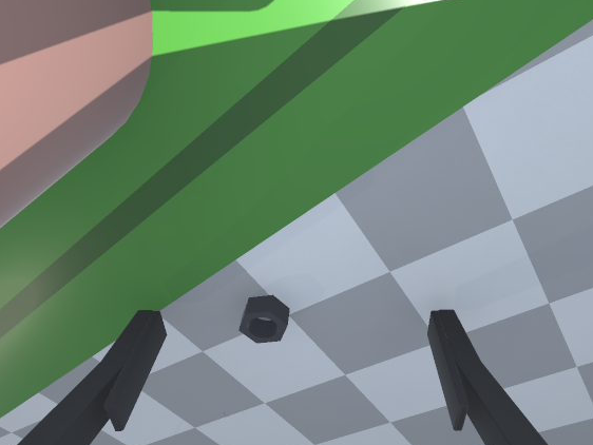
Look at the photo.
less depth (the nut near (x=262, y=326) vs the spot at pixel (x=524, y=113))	spot at pixel (x=524, y=113)
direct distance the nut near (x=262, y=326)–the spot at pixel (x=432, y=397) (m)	0.070
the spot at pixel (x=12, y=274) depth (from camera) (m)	0.123
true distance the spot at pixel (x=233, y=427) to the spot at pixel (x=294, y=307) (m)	0.074
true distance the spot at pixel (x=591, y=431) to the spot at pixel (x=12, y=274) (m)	0.210
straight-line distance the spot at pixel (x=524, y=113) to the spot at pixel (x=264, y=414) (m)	0.138
